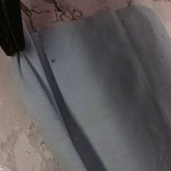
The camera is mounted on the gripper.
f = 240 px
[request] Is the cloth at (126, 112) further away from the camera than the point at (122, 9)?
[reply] No.
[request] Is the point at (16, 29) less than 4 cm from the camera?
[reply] No.
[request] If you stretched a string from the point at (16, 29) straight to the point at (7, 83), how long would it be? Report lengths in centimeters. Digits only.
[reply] 4.1
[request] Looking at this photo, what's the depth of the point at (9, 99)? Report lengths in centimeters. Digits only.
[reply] 13.4
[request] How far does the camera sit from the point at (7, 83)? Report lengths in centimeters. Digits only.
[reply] 13.7
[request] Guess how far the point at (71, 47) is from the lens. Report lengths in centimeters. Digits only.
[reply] 14.8
